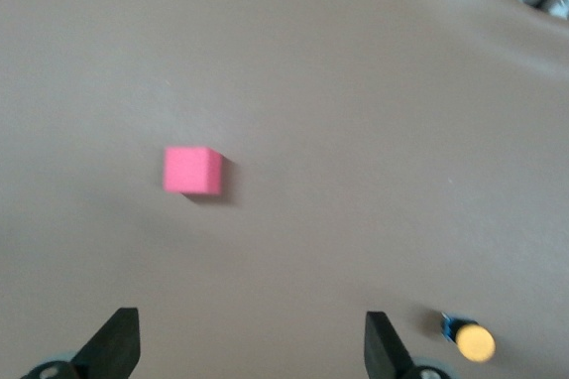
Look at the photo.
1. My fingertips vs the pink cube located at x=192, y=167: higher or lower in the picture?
lower
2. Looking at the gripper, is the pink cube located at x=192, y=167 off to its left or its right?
left
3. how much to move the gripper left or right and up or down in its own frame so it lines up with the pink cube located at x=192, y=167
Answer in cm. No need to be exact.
10 left / 6 up
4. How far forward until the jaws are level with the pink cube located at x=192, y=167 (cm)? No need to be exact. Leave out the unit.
34
